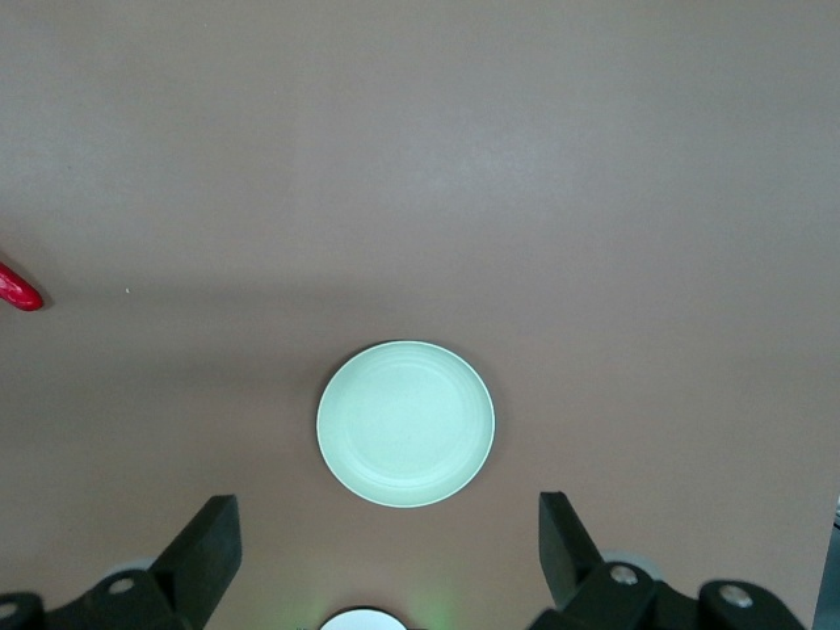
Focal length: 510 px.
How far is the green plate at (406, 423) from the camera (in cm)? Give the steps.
Physical span ≈ 22.7 cm
Opposite edges: (344, 485), (467, 362)
Span in the image = √((467 - 344)² + (485 - 362)²) = 174 px
Distance from the camera = focal length × physical span / span in the image = 510 × 22.7 / 174 = 66.5 cm
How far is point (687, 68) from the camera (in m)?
0.590
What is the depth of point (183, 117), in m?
0.579
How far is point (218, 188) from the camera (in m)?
0.597
